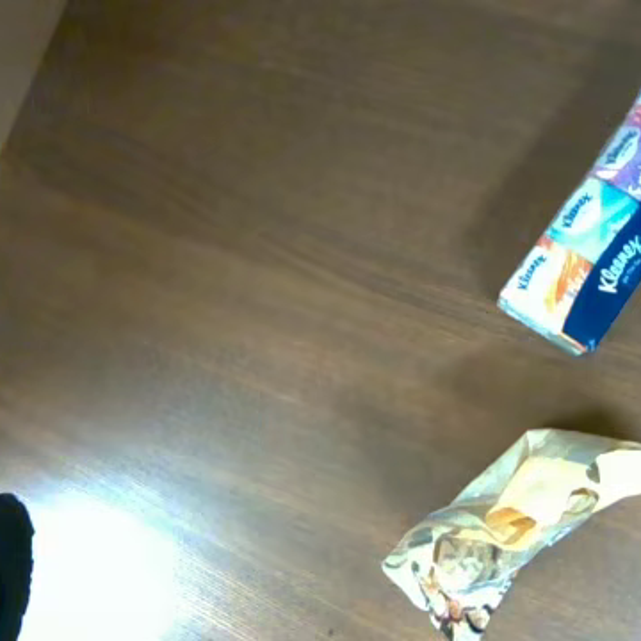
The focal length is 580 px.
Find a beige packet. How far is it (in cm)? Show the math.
Location: (563, 472)
Edge pixels: (413, 603), (628, 441)
Span in pixels = √((628 − 413)² + (603 − 441)²) = 269 px
Physical span ≈ 17.6 cm
Distance = focal length × physical span ÷ span in pixels = 580 × 17.6 ÷ 269 = 37.9 cm
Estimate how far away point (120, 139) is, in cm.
54.0
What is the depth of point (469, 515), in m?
0.379
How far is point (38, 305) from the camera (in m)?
0.525
